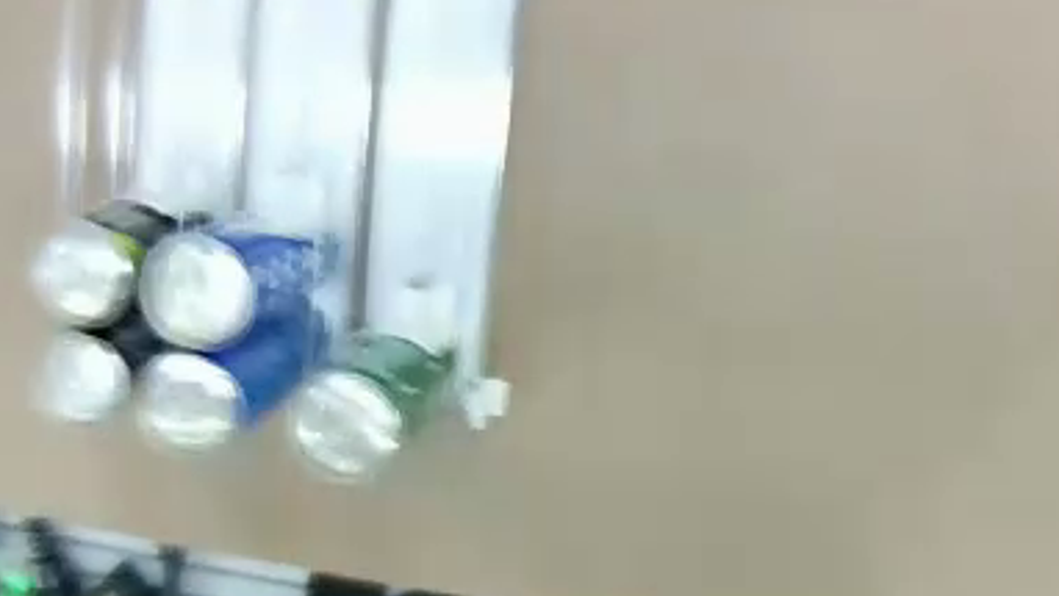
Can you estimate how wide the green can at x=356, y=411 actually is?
44 mm.

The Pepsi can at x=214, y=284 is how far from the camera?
409 mm.

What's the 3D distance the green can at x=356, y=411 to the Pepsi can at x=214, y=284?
84 mm.

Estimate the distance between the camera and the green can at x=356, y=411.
424 mm.

